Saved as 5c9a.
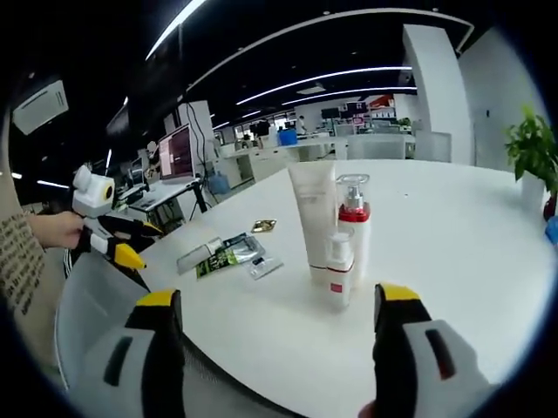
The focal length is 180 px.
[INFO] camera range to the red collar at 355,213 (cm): 19.7
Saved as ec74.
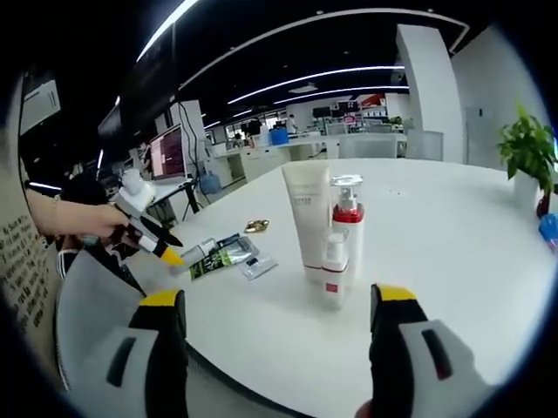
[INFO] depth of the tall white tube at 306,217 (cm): 23.5
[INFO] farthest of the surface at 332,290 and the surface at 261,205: surface at 261,205
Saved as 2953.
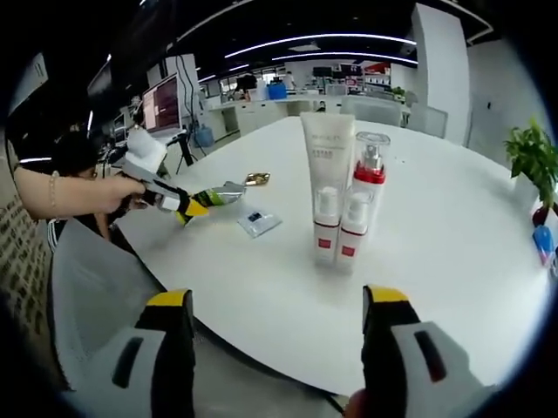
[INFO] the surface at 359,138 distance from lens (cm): 17.3
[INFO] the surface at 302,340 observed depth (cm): 16.4
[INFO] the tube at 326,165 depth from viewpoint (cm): 20.2
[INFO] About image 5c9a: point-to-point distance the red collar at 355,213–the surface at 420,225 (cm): 27.4
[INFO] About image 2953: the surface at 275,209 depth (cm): 35.5
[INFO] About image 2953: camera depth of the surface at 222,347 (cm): 16.9
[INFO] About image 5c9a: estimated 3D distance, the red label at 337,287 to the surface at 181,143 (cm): 76.3
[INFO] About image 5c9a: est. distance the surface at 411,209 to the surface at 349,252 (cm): 36.0
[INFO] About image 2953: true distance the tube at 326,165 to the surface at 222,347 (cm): 25.3
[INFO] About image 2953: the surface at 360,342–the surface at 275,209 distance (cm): 27.1
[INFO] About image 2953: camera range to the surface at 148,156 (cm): 22.7
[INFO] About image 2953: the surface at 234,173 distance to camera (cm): 51.1
